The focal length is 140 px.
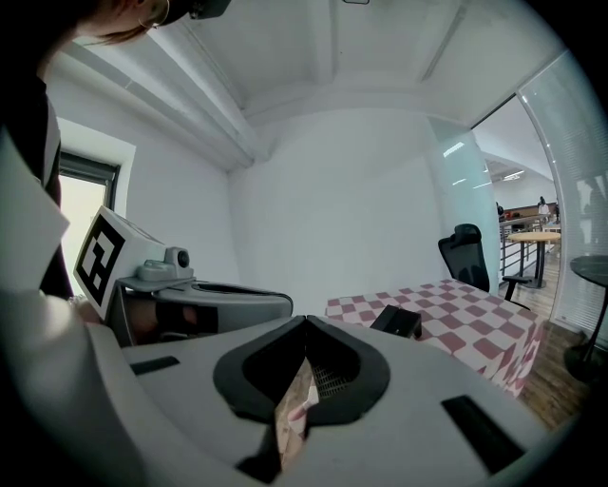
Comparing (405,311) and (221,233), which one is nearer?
(405,311)

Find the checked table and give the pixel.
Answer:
(474, 319)

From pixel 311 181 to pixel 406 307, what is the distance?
4.035ft

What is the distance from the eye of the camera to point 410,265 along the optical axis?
1.208 metres

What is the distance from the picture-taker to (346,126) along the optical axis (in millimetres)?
1227

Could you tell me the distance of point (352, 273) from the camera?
1.286m

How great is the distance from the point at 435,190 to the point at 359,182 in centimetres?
84.5

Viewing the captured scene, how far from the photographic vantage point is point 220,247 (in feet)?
4.140

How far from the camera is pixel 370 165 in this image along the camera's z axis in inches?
47.98

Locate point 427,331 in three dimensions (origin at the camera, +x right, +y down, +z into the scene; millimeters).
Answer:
(402, 292, 344)

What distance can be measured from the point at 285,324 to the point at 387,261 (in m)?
1.395

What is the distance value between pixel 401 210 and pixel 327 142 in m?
0.991

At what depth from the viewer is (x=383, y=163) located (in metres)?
1.199

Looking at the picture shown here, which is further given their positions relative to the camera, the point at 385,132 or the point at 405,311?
the point at 385,132

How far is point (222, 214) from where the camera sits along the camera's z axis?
4.370 ft

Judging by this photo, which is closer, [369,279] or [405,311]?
[405,311]

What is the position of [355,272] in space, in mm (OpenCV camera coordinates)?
(469, 273, 1282)

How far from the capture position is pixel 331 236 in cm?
129.8
